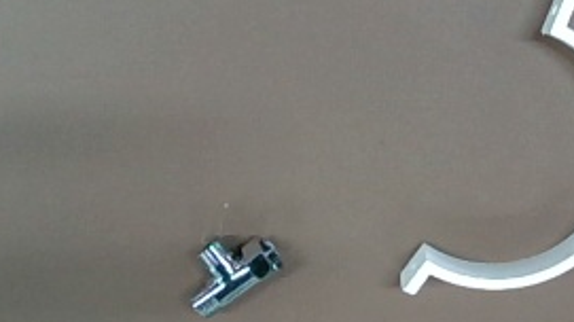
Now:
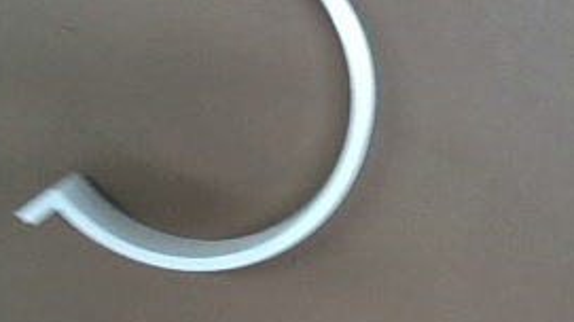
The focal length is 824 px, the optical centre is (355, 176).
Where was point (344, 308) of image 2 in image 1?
out of view
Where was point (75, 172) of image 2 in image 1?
[422, 244]
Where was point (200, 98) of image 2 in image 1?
[496, 153]
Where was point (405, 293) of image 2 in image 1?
out of view
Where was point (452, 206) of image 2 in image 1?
out of view
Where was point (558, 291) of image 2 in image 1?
out of view
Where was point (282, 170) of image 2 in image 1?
out of view
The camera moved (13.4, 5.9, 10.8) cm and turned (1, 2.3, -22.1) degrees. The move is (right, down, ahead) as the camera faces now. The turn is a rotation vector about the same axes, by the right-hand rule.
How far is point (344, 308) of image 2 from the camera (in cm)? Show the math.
Same point in image 1: out of view, so can't triangulate
Depth by eye ≈ 39.9 cm
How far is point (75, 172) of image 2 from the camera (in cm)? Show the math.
Same point in image 1: (422, 244)
Lens distortion: small
With the camera's turn undone = (422, 244) rotated by (-1, -2.3, 22.1) degrees = (356, 272)
Parallax in x = 356 - 75 = 281 px
Pixels from centre = 356 - 355 = 1 px
Depth = (focal length * move right - pixels from centre * move ahead) / parallax = (824 * 13.4 - 1 * 10.8) / 281 = (11041.6 - 10.8) / 281 = 11030.8 / 281 = 39.3 cm
